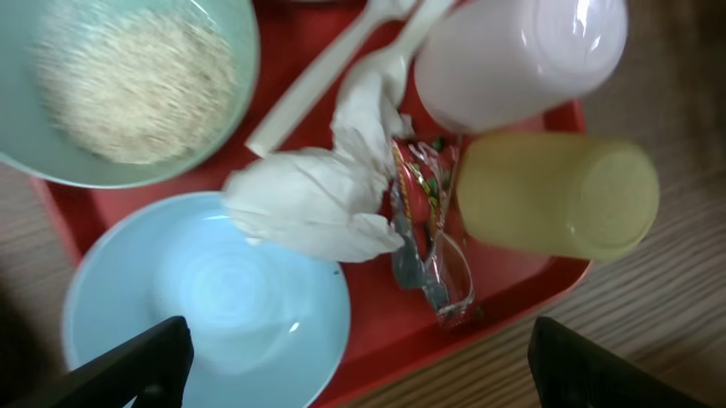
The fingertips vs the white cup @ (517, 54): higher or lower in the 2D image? In the 2D image, the fingertips appear lower than the white cup @ (517, 54).
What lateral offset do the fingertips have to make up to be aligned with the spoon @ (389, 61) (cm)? My estimate is 1.5 centimeters right.
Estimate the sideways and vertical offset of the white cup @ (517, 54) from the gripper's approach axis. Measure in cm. To center the white cup @ (517, 54) on the tool axis, the gripper moves 6.4 centimeters right and 6.1 centimeters up.
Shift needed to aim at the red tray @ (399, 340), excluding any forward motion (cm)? 2.4 centimeters right and 11.2 centimeters down, then it's aligned.
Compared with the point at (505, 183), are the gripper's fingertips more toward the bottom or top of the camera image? The gripper's fingertips are closer to the bottom edge than the point at (505, 183).
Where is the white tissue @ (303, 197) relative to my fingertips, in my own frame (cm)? 2.4 centimeters left, 0.8 centimeters up and 6.7 centimeters forward from the fingertips.
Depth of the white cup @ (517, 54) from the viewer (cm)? That's 15.1 centimeters.
